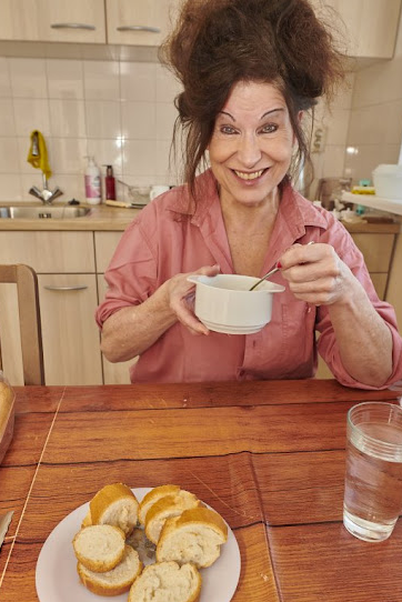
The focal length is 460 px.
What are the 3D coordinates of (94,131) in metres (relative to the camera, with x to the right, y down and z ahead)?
(-0.58, -0.92, 2.53)

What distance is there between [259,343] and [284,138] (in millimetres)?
458

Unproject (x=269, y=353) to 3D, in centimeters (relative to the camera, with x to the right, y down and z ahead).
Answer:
(16, 12, 108)

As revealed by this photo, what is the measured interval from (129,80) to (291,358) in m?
1.99

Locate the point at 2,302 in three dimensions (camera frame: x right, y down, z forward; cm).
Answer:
(-92, 1, 213)

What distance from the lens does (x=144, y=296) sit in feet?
3.62

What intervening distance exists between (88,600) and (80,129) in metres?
2.45

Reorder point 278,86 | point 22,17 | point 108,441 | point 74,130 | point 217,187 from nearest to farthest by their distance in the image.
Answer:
point 108,441 → point 278,86 → point 217,187 → point 22,17 → point 74,130

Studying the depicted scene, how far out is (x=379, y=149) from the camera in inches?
89.6

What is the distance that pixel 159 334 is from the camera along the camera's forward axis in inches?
39.9

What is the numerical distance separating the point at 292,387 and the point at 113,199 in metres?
1.97

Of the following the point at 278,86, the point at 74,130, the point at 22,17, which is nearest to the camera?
the point at 278,86

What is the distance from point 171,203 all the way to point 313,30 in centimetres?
47

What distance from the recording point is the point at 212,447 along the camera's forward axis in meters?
0.71

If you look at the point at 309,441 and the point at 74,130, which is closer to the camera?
the point at 309,441

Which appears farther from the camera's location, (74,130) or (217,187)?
(74,130)

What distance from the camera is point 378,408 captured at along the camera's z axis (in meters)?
0.63

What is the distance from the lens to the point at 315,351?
45.1 inches

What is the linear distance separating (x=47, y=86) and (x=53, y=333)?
4.28 ft

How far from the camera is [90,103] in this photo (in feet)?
8.14

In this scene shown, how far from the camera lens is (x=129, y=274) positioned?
1097 mm

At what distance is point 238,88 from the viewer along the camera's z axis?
941 mm
